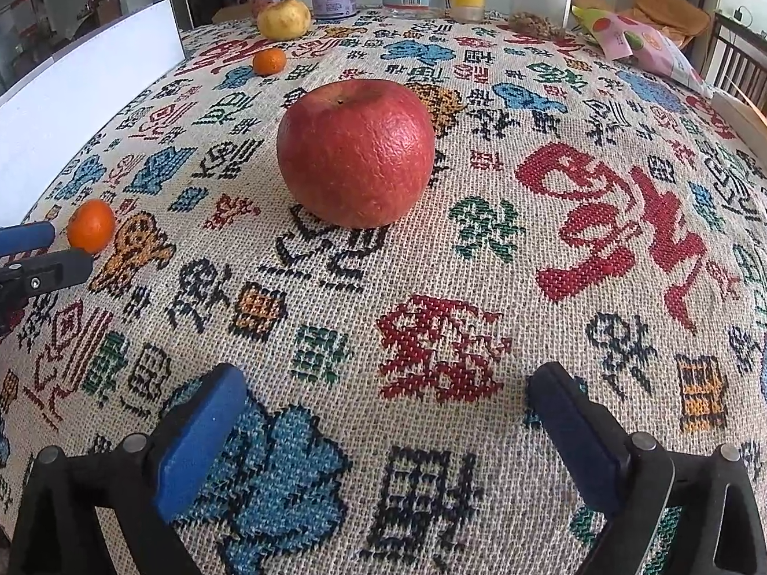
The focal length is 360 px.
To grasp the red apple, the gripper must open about 0.059 metres.
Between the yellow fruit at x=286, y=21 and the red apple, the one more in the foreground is the red apple.
